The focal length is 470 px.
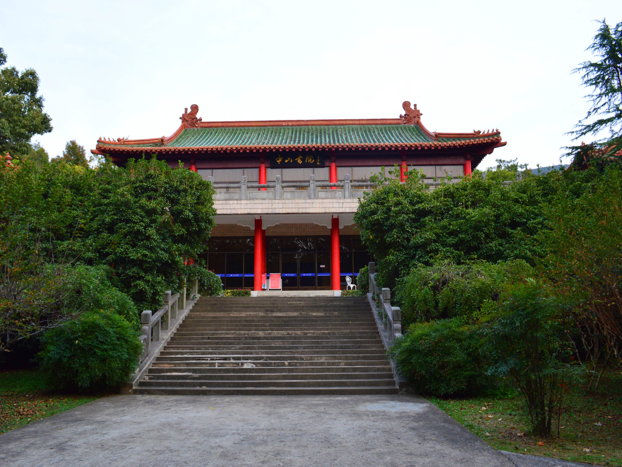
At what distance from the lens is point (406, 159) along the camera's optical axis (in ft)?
63.3

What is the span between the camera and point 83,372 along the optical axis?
799 cm

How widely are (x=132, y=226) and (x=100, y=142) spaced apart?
8.84m

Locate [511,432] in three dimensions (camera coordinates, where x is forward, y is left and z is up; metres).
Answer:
(5.64, -2.40, -2.39)

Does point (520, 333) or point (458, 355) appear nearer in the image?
point (520, 333)

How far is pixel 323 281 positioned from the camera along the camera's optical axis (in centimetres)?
2036

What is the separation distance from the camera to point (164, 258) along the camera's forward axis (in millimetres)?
11341

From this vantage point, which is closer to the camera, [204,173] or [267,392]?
[267,392]

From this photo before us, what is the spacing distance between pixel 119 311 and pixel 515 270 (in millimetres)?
8118

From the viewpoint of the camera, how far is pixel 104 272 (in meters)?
10.4

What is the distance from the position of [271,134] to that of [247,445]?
1860 centimetres

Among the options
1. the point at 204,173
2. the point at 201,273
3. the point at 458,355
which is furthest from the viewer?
the point at 204,173

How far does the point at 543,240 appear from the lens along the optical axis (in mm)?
7359

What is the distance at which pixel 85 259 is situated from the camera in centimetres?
1082

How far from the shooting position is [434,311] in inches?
385

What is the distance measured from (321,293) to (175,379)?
9.17 meters

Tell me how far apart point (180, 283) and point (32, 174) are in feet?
14.5

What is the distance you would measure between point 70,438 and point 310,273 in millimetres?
15136

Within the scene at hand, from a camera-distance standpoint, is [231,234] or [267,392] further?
[231,234]

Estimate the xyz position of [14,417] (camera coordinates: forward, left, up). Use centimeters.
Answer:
(677, 435, -269)

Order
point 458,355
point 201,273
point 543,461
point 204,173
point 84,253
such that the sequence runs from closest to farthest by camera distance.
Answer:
point 543,461 → point 458,355 → point 84,253 → point 201,273 → point 204,173

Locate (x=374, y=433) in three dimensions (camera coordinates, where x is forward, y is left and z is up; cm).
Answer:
(573, -77, -245)

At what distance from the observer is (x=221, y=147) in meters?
18.7
